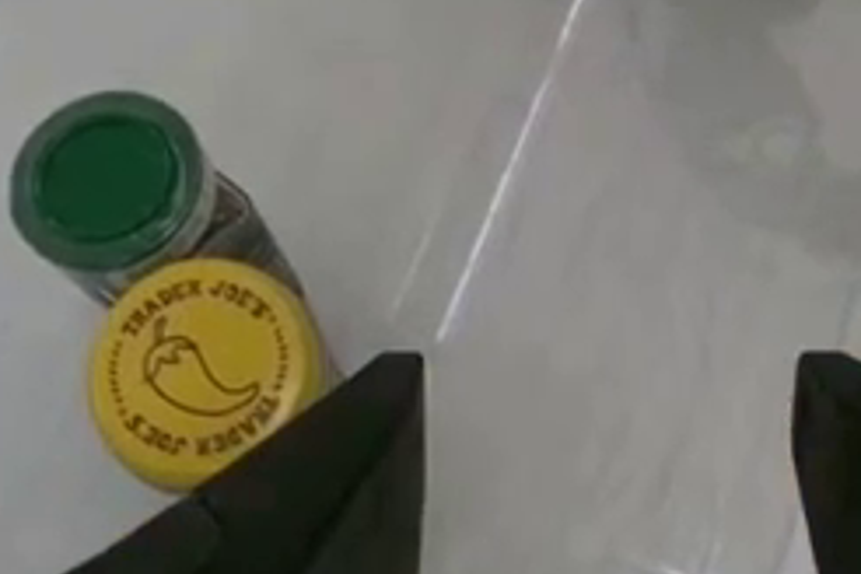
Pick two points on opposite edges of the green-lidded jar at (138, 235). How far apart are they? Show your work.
Physical size ≈ 3.8 cm
Edges: (80, 284), (215, 172)
Size in pixels = sqrt((215 - 80)^2 + (284 - 172)^2) = 175 px
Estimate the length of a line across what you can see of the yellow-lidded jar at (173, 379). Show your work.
Physical size ≈ 4.7 cm
Edges: (102, 430), (293, 294)
Size in pixels = sqrt((293 - 102)^2 + (430 - 294)^2) = 234 px
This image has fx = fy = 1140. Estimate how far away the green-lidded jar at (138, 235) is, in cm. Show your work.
Distance from the camera = focal length * physical size / size in pixels = 1140 * 3.8 / 175 = 24.8 cm
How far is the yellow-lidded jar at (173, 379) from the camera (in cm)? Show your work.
Distance from the camera = focal length * physical size / size in pixels = 1140 * 4.7 / 234 = 22.9 cm
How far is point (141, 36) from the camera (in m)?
0.396
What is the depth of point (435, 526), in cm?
32.9
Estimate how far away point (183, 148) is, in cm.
25.9
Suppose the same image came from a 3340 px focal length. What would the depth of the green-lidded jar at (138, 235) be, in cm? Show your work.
Distance from the camera = focal length * physical size / size in pixels = 3340 * 3.8 / 175 = 72.5 cm
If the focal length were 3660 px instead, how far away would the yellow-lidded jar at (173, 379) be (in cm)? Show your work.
Distance from the camera = focal length * physical size / size in pixels = 3660 * 4.7 / 234 = 73.5 cm
